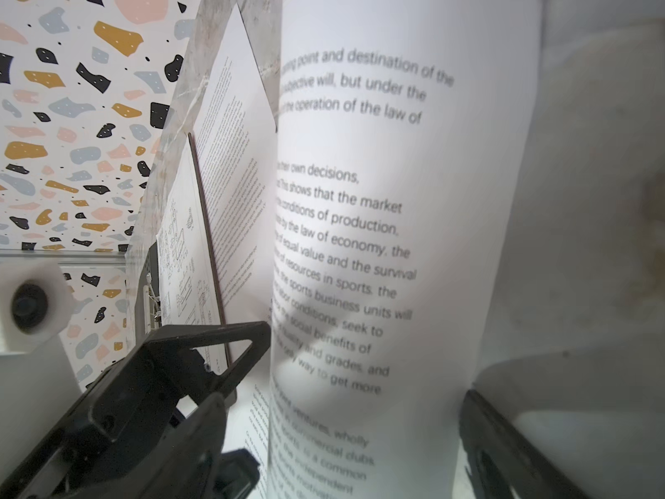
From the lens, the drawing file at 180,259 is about 15.0in away.
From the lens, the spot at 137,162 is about 24.0in away.
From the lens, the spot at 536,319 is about 3.2in away.
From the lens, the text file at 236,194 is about 9.9in away.
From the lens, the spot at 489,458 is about 3.0in away.
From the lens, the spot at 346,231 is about 3.3in away.
